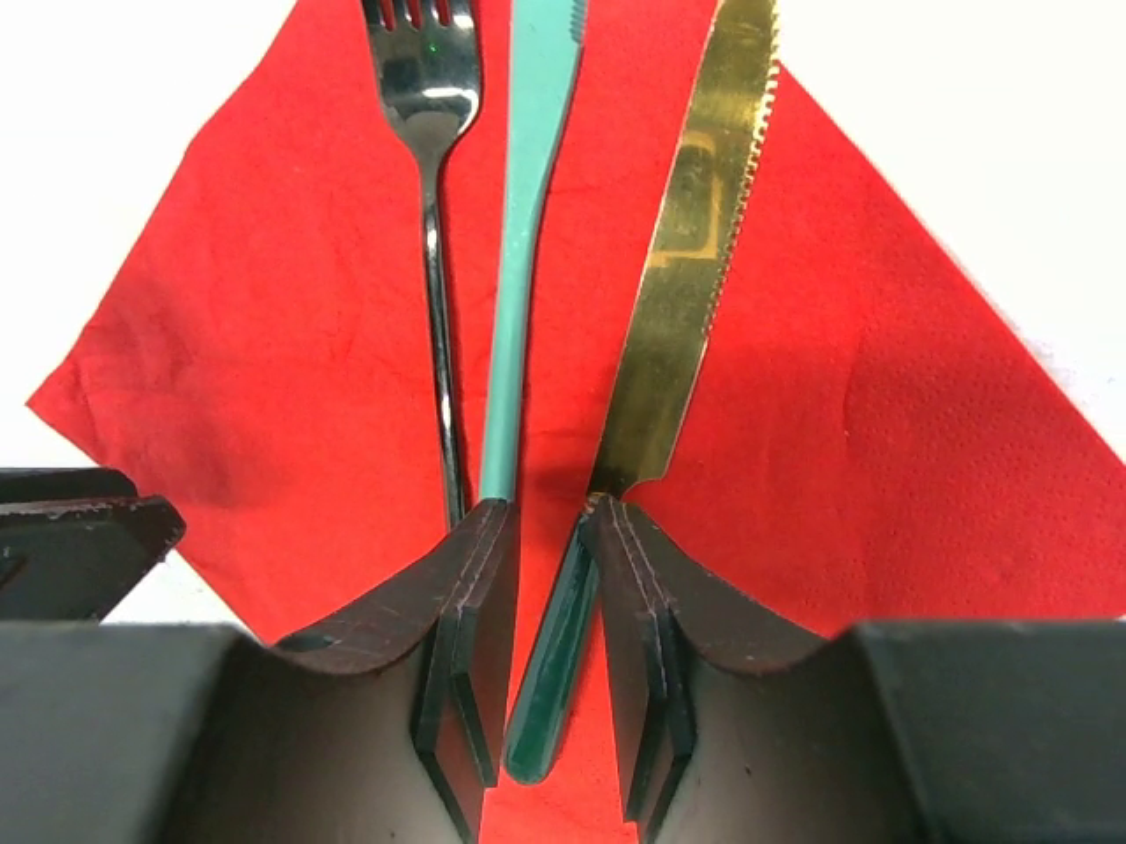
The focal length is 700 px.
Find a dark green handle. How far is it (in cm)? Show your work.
Position in the image: (560, 660)
Edges: (537, 643), (583, 657)
Size in pixels = √((583 - 537)² + (657 - 643)²) = 48 px
Actual size ≈ 1.1 cm
Depth = focal length × actual size / size in pixels = 700 × 1.1 / 48 = 16.0 cm
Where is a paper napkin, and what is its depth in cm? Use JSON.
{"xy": [248, 352], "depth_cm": 17.5}
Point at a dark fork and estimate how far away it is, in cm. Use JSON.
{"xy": [435, 211], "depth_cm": 14.9}
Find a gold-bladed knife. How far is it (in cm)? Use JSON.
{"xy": [695, 231], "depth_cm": 13.5}
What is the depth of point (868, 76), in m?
0.121
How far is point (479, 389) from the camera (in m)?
0.160
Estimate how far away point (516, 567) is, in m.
0.148
